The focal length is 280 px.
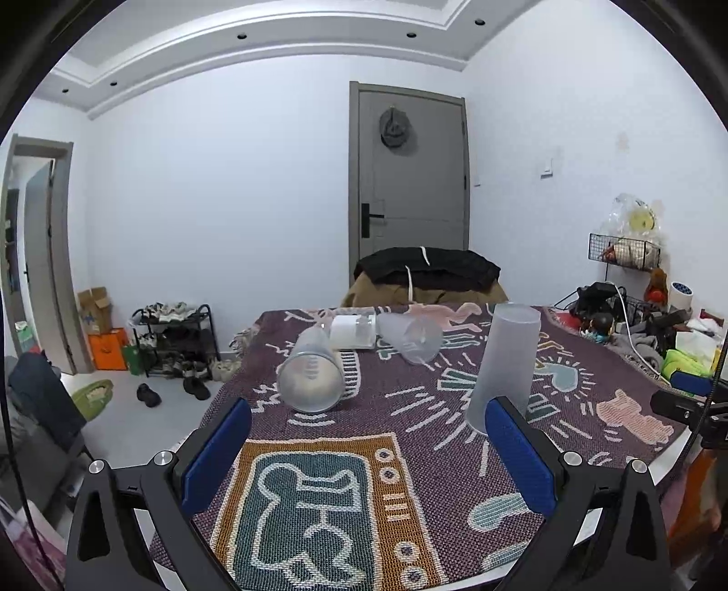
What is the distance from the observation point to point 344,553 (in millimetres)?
163

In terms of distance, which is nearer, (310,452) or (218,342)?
(310,452)

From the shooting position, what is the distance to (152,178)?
1416 mm

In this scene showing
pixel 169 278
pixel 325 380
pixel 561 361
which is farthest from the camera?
pixel 169 278

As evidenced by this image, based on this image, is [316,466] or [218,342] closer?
[316,466]

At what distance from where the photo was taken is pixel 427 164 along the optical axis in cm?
173.5

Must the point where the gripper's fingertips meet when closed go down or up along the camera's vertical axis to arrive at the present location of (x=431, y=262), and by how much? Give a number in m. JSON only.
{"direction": "up", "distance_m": 0.213}

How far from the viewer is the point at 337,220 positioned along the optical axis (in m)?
1.774

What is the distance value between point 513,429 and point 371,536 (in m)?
0.179

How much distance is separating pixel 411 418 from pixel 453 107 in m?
2.206

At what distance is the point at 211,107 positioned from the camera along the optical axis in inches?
52.71

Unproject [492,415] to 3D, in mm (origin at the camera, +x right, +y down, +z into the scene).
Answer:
(52, 41, 102)

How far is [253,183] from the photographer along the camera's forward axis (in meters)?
1.598

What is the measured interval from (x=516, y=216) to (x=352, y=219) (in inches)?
40.75

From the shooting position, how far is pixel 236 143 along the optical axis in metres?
1.481

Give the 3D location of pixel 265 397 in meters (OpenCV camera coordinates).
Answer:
(-0.145, 0.117, 0.370)

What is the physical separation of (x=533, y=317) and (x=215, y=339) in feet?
6.766

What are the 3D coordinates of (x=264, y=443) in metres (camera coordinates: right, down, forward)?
(-0.118, 0.147, 0.284)

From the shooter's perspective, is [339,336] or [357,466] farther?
[339,336]

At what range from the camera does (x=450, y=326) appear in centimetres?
65.9

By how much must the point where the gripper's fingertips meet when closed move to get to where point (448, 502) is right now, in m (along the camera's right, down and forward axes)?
(0.077, 0.139, 0.080)

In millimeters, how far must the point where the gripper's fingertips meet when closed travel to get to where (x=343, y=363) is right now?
361

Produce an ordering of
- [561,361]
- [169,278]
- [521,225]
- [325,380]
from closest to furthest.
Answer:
1. [325,380]
2. [561,361]
3. [521,225]
4. [169,278]

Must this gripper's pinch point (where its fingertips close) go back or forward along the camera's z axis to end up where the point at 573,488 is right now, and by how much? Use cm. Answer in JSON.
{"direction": "back", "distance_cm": 8.1}

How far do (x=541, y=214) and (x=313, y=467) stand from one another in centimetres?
144.8

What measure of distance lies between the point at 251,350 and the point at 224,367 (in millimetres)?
1531

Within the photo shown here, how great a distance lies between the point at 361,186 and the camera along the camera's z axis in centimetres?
172.2
